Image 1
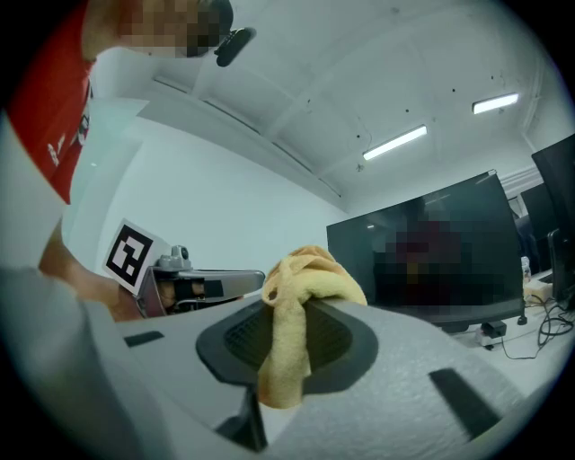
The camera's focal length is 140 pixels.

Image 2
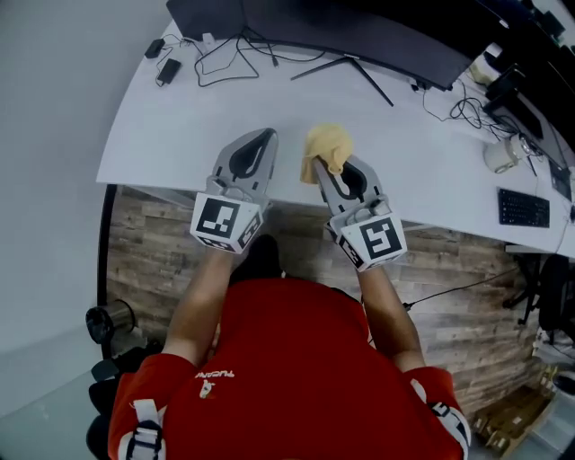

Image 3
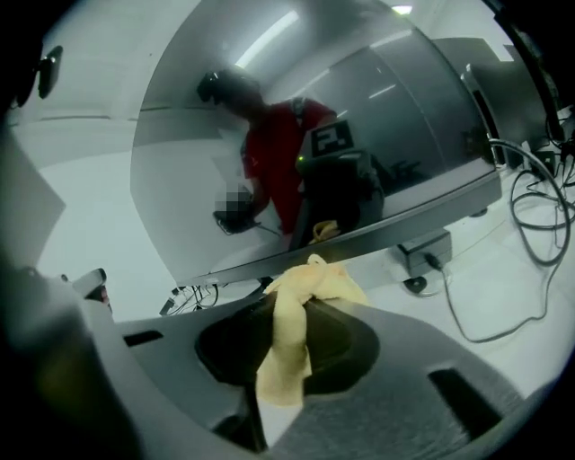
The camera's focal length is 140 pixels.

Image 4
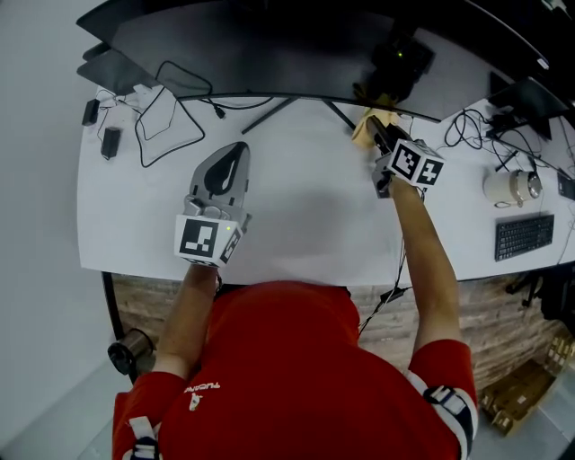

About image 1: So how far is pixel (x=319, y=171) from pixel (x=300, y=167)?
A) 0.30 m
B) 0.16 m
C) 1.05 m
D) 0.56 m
D
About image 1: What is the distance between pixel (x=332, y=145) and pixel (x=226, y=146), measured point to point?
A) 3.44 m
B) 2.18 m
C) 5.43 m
B
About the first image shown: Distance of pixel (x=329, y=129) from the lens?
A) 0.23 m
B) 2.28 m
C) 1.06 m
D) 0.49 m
B
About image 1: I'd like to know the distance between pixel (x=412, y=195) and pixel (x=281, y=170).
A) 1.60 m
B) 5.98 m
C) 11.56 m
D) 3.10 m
D
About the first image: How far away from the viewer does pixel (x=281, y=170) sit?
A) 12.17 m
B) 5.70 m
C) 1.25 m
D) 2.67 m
D
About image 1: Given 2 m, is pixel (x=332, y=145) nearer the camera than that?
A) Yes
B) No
B
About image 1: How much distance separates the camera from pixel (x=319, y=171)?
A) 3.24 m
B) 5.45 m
A
